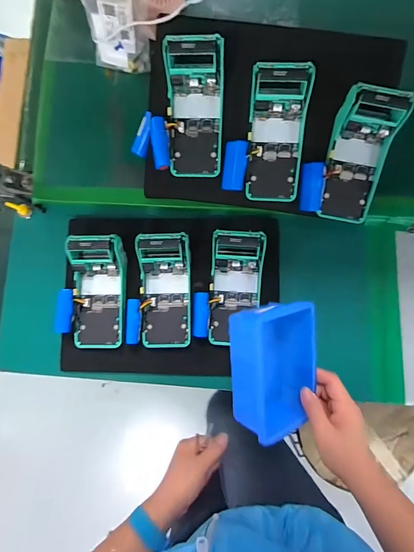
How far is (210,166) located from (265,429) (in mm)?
355

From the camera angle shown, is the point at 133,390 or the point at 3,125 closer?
the point at 3,125

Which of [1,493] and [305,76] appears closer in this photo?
[305,76]

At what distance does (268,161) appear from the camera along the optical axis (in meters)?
0.47

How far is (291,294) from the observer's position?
0.56 meters

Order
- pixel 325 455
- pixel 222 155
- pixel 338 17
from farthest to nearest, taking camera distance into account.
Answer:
pixel 338 17 → pixel 222 155 → pixel 325 455

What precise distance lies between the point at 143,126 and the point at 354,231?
381mm

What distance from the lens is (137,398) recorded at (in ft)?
5.35

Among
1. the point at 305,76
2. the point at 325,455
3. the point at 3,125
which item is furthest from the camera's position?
the point at 3,125

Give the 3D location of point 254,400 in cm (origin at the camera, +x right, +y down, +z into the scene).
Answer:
(5.0, 13.2, 34.5)

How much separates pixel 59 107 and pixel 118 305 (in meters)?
0.36

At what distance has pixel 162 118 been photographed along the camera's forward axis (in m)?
0.46

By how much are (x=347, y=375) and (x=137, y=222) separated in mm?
420

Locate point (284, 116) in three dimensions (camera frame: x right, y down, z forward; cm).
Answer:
(11.1, -22.6, 46.2)

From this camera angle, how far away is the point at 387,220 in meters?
0.52

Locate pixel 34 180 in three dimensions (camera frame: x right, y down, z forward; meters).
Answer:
(-0.294, -0.163, 0.556)

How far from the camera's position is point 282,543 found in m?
0.41

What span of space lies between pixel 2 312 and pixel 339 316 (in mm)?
556

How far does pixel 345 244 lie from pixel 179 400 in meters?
1.36

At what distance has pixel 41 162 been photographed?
55.5cm

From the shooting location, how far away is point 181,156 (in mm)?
480

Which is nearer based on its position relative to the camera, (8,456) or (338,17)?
(338,17)

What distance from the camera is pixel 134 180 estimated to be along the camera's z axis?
22.03 inches
